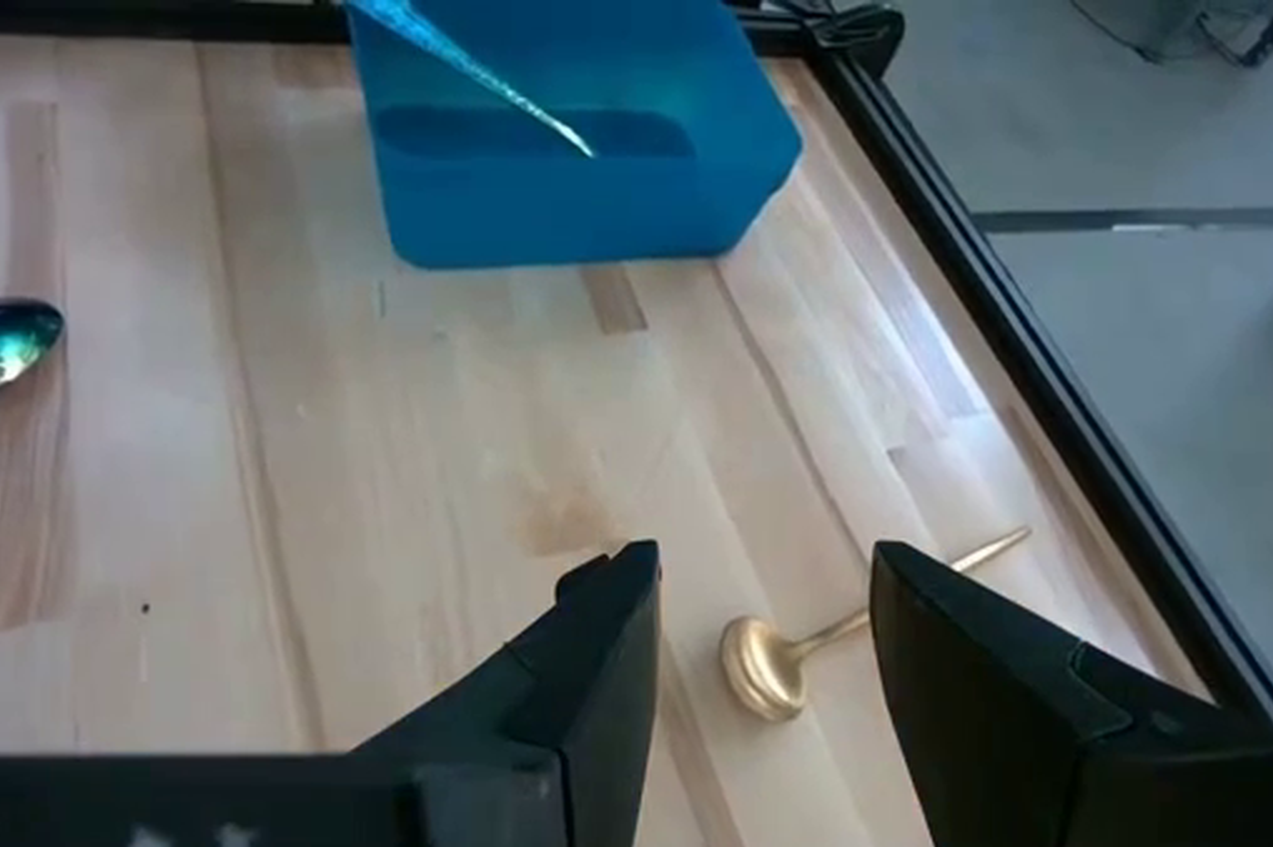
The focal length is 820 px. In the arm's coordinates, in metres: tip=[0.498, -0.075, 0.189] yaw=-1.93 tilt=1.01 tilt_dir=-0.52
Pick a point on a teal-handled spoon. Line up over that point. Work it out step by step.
Teal-handled spoon: at (464, 61)
Spot straight below the gripper: (593, 843)
Offset right in the image ≈ -0.093 m
Offset up in the image ≈ 0.307 m
Image right, in the arm's axes = (cos(yaw), sin(yaw)) = (cos(-1.93), sin(-1.93)) = (-0.352, -0.936)
Image up, in the arm's axes = (-sin(yaw), cos(yaw)) = (0.936, -0.352)
Move = offset right × image right + offset up × image up = -0.093 × (-0.352, -0.936) + 0.307 × (0.936, -0.352) = (0.320, -0.021) m
Goal = tip + move = (0.498, -0.075) + (0.320, -0.021) = (0.818, -0.096) m
Length of the move = √(0.320² + (-0.021)²) = 0.321 m
Lined up before the move (within 0.02 m)? 0.321 ≥ 0.02, so no
